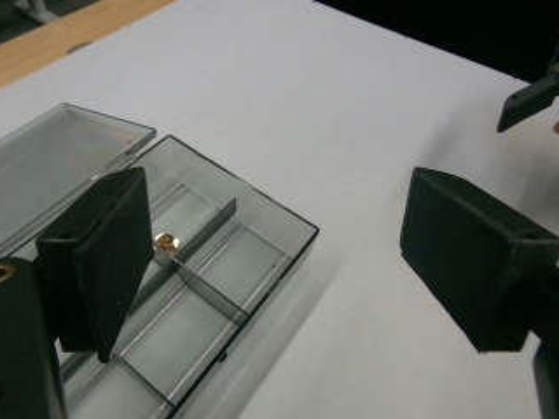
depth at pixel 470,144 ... 14.1 inches.
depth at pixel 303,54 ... 16.3 inches.
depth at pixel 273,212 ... 9.4 inches.
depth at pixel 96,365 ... 8.0 inches.
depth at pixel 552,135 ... 14.9 inches.
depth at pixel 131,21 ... 17.3 inches.
